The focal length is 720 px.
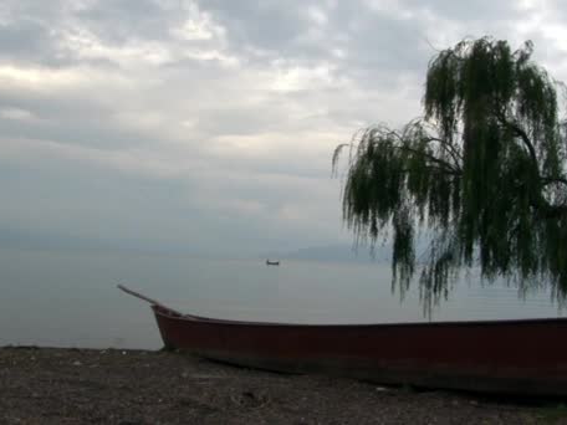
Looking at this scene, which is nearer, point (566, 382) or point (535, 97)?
point (566, 382)

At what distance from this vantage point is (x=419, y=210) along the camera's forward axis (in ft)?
38.5

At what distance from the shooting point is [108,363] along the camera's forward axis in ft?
41.6

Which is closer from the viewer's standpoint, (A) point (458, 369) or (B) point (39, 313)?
(A) point (458, 369)

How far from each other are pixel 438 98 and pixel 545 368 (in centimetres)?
488

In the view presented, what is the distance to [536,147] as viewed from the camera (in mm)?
11146

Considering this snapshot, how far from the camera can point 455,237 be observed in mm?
11445

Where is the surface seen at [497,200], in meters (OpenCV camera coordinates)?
(3.26, -0.18, 10.82)

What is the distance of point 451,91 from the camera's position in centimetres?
1147

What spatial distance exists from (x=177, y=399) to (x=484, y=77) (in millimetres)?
6725

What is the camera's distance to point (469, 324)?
29.6 ft

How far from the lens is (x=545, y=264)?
1083 cm

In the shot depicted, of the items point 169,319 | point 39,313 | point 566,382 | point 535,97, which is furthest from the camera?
point 39,313

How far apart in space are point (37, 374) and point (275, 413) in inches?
168

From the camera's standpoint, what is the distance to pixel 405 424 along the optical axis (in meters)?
7.55

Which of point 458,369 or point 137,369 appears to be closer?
point 458,369

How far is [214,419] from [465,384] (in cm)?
344

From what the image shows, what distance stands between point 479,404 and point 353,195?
4421 millimetres

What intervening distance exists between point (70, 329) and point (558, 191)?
20353 millimetres

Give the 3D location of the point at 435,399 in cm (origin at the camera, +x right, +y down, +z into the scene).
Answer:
(195, 239, 912)

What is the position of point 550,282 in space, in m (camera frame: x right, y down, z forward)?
(4.19, 1.10, 11.16)

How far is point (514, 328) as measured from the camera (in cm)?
870

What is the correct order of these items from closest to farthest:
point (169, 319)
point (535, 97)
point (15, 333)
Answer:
point (535, 97), point (169, 319), point (15, 333)
